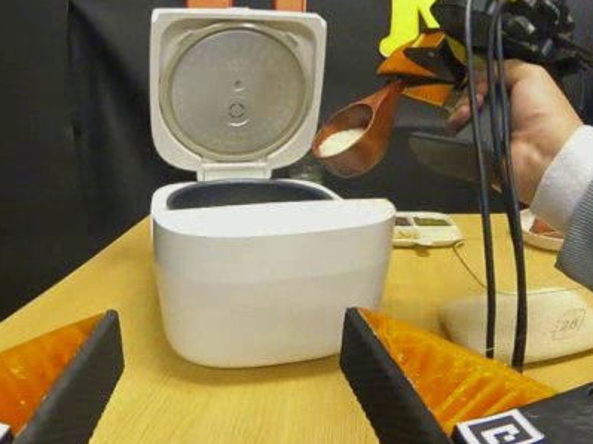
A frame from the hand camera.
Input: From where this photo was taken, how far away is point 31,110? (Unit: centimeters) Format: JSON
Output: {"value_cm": 89.7}
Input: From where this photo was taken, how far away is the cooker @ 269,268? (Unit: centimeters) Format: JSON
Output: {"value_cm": 39.6}
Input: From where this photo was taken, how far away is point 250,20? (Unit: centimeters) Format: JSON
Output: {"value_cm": 50.2}
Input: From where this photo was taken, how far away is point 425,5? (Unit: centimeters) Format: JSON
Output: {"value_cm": 93.1}
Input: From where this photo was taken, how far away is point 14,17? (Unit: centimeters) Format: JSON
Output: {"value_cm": 78.5}
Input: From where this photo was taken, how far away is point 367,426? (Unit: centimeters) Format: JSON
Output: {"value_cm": 37.4}
